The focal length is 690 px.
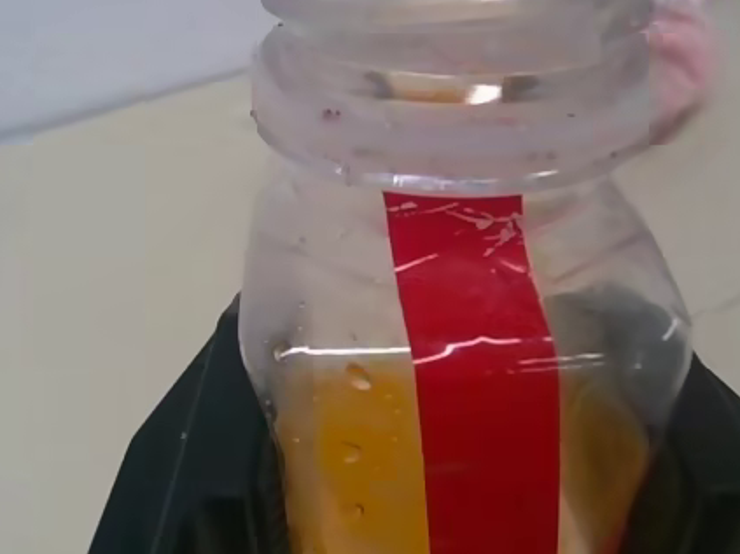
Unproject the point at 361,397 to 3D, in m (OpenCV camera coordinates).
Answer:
(-0.001, 0.010, 0.061)

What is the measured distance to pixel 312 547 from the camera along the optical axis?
0.227 feet

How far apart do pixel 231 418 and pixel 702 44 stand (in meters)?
0.388

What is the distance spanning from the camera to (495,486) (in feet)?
0.205

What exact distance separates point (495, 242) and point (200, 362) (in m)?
0.033

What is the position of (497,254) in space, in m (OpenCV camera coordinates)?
(0.012, -0.002, 0.068)

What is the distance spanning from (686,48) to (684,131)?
47 mm

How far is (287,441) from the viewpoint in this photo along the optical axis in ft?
0.214

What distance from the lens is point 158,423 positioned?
0.221 feet

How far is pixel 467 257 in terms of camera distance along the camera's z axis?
0.068 m

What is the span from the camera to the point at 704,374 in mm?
71

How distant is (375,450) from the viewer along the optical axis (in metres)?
0.062

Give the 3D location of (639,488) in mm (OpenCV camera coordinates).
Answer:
(26, 20, 67)

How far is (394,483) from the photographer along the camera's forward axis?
0.063 meters

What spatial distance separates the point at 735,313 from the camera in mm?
268

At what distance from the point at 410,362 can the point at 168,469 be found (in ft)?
0.077

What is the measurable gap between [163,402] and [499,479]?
0.108 ft
